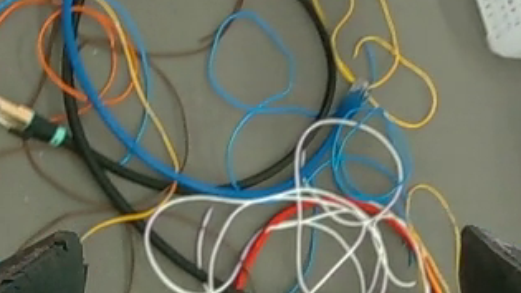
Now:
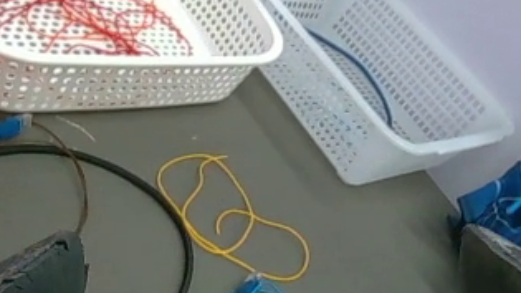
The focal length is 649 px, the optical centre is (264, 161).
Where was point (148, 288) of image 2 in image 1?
[278, 89]
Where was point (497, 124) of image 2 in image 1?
out of view
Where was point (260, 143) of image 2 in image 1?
out of view
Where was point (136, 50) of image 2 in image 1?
out of view
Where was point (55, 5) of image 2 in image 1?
out of view
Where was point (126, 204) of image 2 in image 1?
out of view
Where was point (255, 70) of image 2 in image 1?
out of view
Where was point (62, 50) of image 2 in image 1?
out of view
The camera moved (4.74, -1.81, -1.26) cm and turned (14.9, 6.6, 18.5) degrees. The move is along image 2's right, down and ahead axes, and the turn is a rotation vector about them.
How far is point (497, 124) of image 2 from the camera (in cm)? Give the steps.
Same point in image 1: out of view, so can't triangulate
Depth by eye ~ 80.0 cm
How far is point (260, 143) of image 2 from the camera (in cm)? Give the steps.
Same point in image 1: out of view, so can't triangulate
Depth by eye ~ 69.7 cm
